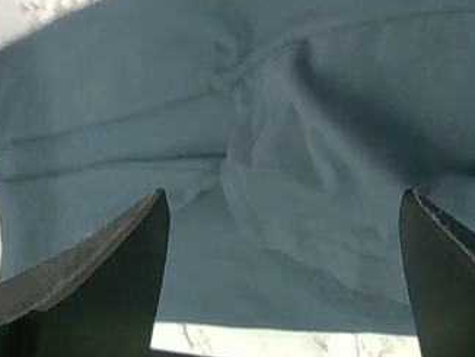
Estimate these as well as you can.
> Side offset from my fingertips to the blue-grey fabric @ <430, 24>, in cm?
7.1 to the right
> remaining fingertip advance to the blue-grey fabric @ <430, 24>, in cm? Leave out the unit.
13.5
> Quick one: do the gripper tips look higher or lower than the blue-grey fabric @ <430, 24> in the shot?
lower
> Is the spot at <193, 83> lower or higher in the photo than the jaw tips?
higher
